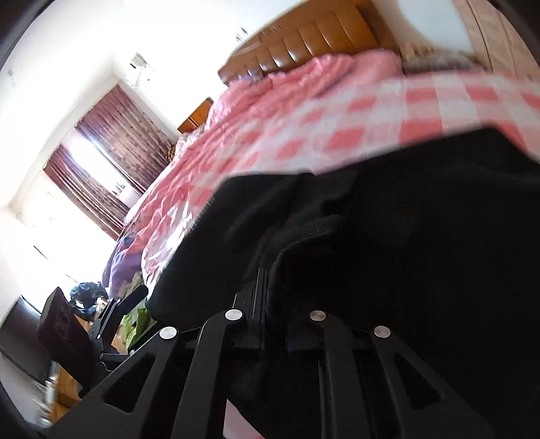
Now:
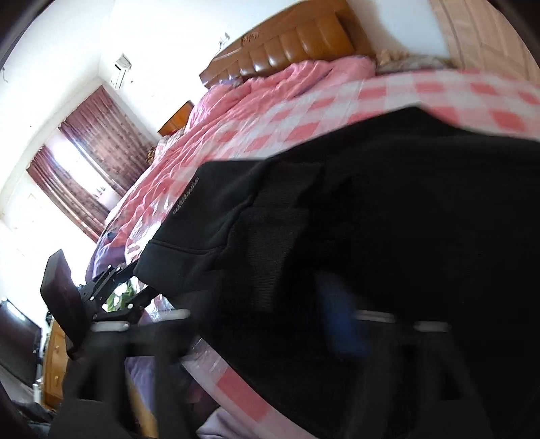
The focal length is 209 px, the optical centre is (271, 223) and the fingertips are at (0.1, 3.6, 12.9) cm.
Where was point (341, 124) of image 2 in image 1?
[393, 131]
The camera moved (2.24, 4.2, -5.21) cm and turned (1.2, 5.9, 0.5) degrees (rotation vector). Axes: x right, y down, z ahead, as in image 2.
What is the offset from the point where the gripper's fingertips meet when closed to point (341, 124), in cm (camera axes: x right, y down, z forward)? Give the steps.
Same point in image 1: (393, 131)
Lens distortion: too large to triangulate
Depth by eye ≈ 28.1 cm
Right of the camera ≈ 10.7 cm
Down from the camera ≈ -15.2 cm
Offset = (right, down, depth) - fingertips = (10.7, -15.2, 28.1) - (0.1, 3.6, 12.9) = (10.6, -18.8, 15.2) cm
Between the fingers? no
